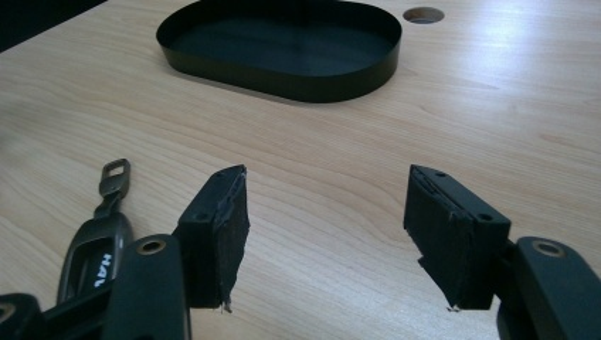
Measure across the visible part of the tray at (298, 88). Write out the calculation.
Physical size: about 25.5 cm
Opposite edges: (163, 51), (399, 51)
Size in pixels = 399 - 163 = 236 px
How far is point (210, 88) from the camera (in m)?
0.330
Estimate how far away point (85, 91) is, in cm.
35.7
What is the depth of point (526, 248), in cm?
6.4
